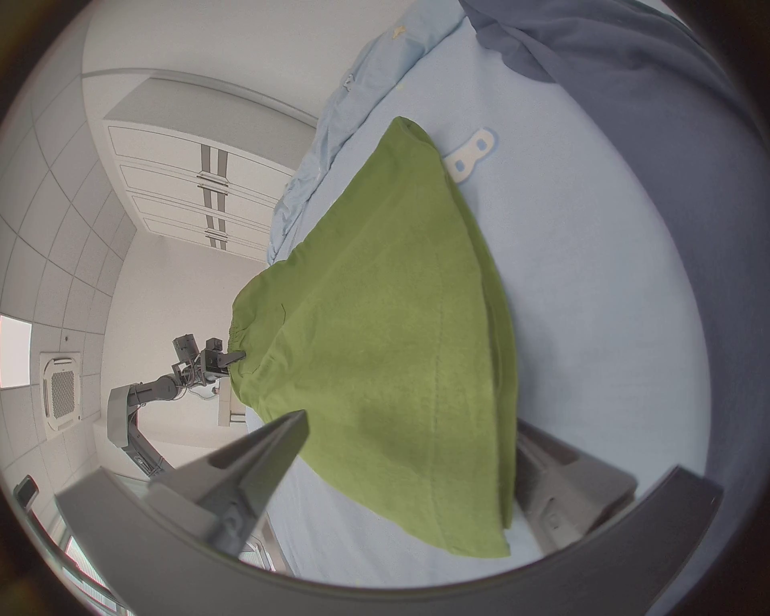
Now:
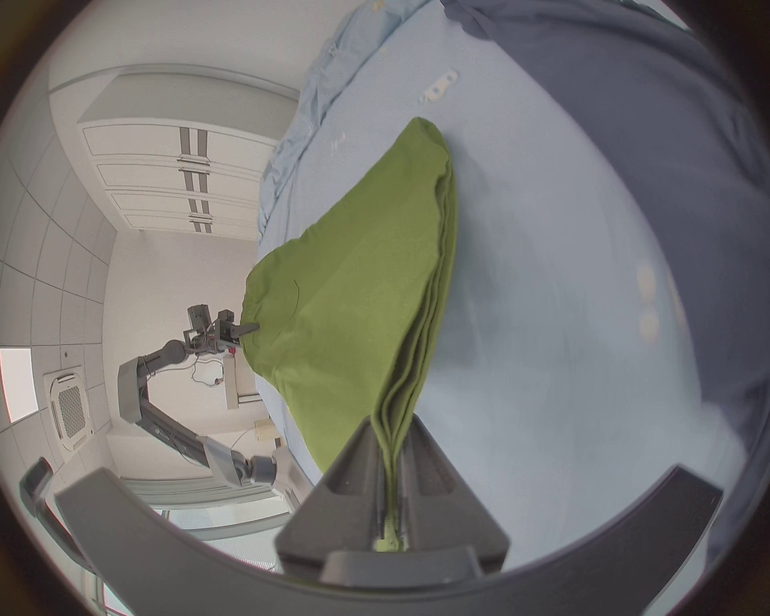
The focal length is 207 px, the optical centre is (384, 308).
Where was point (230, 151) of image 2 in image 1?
[249, 176]
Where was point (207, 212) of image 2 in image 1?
[223, 230]
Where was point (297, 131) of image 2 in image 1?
[307, 171]
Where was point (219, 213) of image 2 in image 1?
[234, 233]
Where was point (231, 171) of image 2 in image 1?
[249, 195]
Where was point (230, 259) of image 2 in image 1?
[241, 278]
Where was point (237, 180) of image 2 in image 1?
[255, 205]
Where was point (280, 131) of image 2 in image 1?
[300, 162]
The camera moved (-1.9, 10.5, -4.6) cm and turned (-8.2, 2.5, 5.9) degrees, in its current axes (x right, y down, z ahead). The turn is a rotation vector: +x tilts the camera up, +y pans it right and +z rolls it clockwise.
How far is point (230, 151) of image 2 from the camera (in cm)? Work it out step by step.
Match in image 1: (249, 176)
Lens distortion: too large to triangulate
Depth by eye ≈ 93.2 cm
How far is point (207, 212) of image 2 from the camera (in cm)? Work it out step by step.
Match in image 1: (223, 230)
Lens distortion: too large to triangulate
Depth by eye ≈ 148.1 cm
